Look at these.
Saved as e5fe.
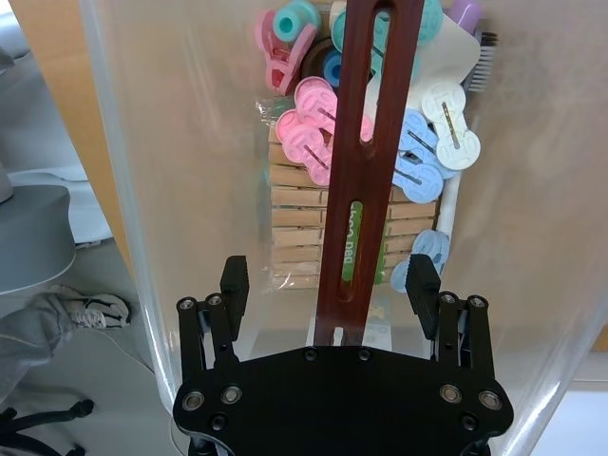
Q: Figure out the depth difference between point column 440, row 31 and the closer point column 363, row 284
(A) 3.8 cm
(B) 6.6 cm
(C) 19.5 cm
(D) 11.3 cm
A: (B)
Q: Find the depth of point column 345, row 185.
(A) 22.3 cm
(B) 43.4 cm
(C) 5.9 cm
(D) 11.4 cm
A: (D)
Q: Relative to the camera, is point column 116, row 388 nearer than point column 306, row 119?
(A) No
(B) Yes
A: (A)
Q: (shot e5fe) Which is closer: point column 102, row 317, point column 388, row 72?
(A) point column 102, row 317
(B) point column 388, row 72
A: (B)
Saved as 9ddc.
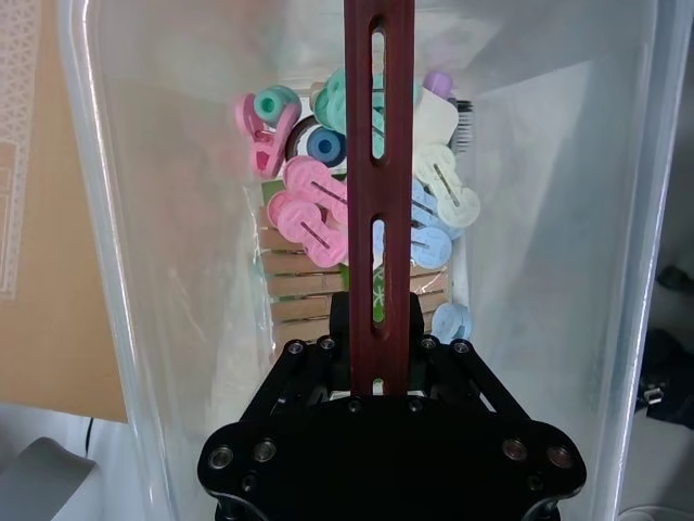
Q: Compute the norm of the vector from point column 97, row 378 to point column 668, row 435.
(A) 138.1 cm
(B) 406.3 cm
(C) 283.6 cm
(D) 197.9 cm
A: (A)
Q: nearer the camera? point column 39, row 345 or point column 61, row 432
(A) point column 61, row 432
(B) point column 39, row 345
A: (B)
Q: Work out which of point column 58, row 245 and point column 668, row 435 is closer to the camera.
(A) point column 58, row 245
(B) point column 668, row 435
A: (A)
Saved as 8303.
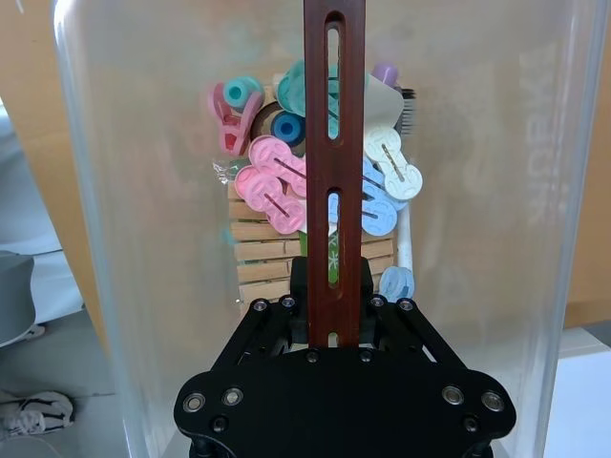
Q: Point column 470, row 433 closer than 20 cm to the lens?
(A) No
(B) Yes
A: (B)
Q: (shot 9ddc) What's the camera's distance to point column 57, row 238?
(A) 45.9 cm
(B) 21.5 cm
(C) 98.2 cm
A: (A)
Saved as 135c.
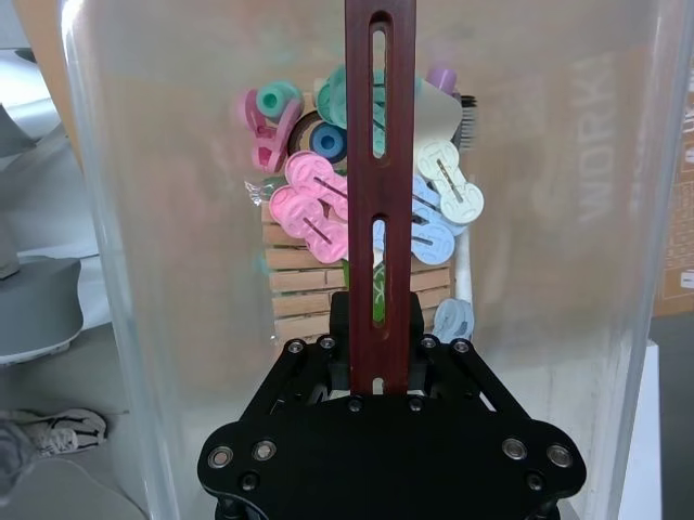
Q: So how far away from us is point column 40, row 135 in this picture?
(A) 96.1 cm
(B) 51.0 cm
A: (B)
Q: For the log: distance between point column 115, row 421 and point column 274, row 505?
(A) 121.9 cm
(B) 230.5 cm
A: (A)
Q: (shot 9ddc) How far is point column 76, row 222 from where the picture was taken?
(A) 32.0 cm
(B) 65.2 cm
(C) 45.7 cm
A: (C)
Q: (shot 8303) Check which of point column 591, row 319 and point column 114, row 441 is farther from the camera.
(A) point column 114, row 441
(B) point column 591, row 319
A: (A)
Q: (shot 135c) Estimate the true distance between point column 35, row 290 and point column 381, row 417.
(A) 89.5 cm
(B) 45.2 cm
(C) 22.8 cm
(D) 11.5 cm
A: (B)
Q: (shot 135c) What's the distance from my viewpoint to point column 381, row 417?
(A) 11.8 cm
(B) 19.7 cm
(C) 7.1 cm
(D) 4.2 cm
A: (A)
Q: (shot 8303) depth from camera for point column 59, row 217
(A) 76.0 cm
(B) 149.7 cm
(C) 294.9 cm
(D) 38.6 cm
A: (D)
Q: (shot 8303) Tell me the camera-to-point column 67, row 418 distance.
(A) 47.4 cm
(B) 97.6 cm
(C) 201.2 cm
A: (B)
